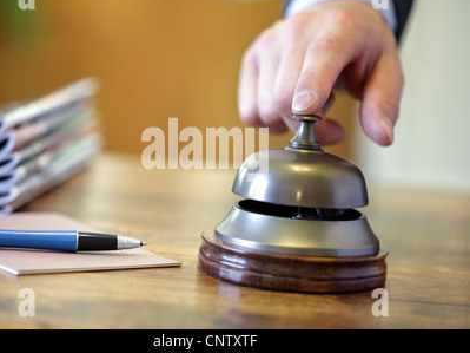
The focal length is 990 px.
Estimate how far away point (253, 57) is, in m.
0.772
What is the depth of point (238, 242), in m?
0.530
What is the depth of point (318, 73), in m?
0.608
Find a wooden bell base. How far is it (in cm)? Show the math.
Position in the image: (290, 268)
Endpoints: (198, 259), (384, 278)
Span in the image = √((384 − 198)² + (278 − 259)²) = 187 px
Physical span ≈ 9.9 cm
Distance = focal length × physical span / span in the image = 990 × 9.9 / 187 = 52.4 cm
